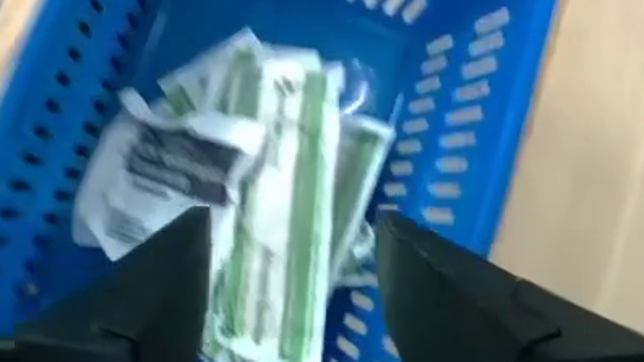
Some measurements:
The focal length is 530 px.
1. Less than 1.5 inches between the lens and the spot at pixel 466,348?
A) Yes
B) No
B
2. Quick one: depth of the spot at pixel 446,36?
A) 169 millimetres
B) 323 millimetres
A
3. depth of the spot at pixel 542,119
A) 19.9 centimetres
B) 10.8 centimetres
A
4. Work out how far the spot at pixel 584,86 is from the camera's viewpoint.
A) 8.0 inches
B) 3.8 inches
A
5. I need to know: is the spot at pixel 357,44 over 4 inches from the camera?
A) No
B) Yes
B
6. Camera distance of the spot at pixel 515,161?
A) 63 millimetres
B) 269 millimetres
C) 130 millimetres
C
